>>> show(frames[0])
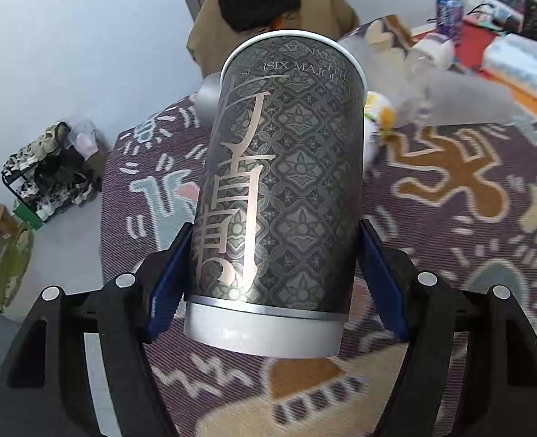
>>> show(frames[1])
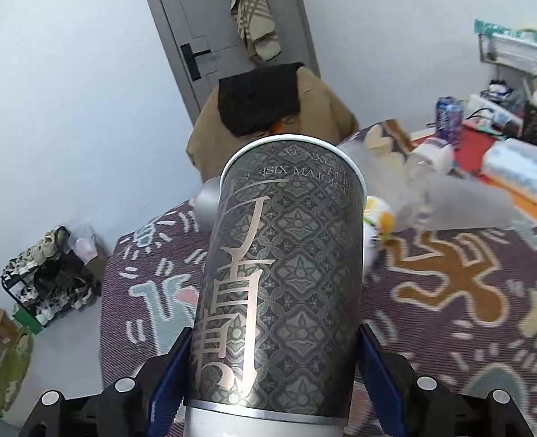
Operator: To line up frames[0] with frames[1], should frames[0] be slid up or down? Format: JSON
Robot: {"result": "down"}
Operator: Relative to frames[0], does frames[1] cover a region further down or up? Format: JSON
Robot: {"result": "up"}
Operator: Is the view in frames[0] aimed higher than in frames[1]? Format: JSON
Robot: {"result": "no"}
